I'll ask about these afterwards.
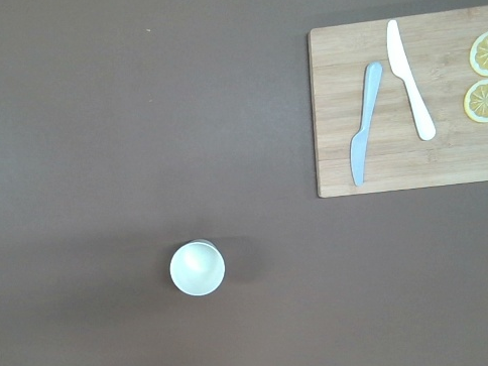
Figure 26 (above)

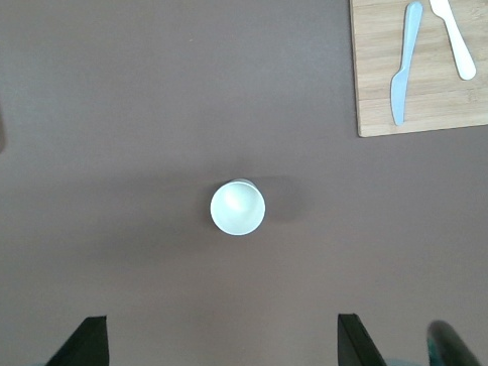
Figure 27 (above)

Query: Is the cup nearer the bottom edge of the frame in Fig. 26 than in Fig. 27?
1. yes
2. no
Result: 1
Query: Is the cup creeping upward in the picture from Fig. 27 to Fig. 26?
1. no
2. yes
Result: 1
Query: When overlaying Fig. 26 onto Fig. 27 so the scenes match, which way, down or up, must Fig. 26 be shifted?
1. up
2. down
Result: 1
